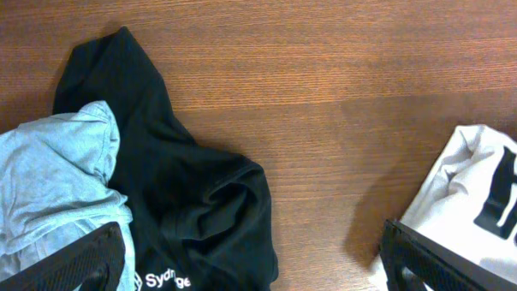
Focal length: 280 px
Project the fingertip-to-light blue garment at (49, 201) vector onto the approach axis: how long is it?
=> 0.119 meters or so.
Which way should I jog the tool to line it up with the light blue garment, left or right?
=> For the light blue garment, it's left.
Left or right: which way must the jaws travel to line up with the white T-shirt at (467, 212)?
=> I'm going with right.
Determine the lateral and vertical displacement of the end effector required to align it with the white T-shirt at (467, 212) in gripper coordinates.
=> It's 0.228 meters to the right and 0.128 meters down.
